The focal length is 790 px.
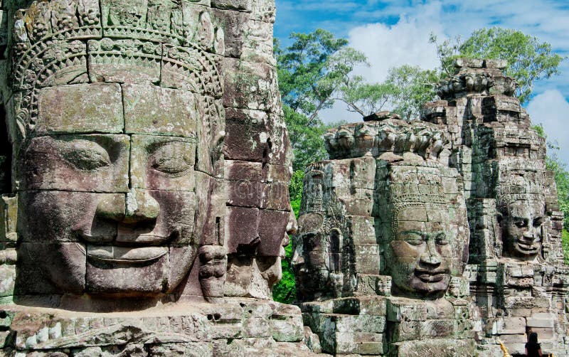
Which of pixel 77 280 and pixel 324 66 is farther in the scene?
pixel 324 66

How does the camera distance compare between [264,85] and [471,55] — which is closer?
[264,85]

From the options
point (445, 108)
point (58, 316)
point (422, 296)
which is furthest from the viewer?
point (445, 108)

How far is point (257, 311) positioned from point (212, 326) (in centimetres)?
60

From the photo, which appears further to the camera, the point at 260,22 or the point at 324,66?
the point at 324,66

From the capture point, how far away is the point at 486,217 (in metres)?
18.9

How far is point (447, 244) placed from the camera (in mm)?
14422

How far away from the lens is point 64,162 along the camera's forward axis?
5.24 meters

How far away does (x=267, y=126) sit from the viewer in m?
6.52

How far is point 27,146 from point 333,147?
10.8m

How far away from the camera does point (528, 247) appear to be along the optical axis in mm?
19031

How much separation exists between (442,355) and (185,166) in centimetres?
964

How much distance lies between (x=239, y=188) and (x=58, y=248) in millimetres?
1675

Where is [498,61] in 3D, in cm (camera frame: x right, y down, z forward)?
(589, -321, 2169)

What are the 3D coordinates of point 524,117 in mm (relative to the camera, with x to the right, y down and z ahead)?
(6314, -1600, 20766)

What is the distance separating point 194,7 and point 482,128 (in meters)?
15.2

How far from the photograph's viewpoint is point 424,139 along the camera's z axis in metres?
15.2

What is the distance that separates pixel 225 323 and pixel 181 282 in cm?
44

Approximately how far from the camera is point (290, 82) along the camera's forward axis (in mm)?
34188

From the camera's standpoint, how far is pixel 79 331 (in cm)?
506

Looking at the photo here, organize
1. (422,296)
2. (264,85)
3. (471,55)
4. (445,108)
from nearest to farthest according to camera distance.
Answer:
(264,85) → (422,296) → (445,108) → (471,55)

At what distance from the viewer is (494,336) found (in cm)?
1812

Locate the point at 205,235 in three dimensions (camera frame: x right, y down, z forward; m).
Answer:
(-0.59, 0.43, 5.91)
